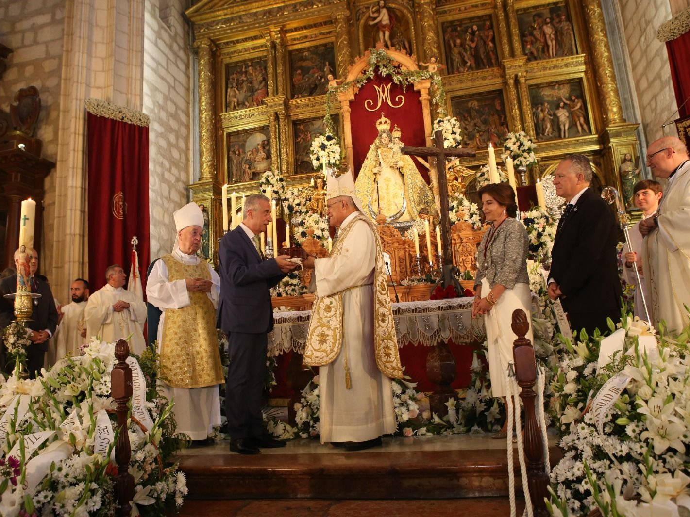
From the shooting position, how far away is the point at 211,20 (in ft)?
36.8

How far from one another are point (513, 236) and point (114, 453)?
7.73 feet

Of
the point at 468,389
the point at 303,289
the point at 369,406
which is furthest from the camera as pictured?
the point at 303,289

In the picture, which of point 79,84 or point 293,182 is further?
point 293,182

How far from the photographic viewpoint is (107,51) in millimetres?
7821

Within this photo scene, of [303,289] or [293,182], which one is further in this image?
[293,182]

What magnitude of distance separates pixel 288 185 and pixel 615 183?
18.6 feet

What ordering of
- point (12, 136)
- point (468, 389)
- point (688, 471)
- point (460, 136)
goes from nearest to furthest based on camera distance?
1. point (688, 471)
2. point (468, 389)
3. point (12, 136)
4. point (460, 136)

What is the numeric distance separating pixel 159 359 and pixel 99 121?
5215 mm

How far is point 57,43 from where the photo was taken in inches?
310

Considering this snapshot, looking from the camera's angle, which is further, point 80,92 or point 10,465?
point 80,92

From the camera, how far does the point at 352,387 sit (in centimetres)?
307

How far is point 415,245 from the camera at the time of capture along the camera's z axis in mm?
6042

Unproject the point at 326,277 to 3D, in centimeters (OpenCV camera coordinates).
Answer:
(-11, 11, 317)

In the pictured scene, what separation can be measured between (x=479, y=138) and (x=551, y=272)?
23.3 feet

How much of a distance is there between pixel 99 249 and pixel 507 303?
5822mm

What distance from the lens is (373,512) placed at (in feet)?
7.71

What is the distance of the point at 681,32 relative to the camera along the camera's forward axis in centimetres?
680

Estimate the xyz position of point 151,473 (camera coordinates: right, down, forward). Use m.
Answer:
(-0.88, 0.98, 2.40)

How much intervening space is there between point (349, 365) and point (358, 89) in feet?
23.5

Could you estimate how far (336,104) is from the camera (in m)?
10.2

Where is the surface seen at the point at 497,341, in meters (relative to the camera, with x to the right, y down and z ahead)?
(0.89, 0.48, 3.11)

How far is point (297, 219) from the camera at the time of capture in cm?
675
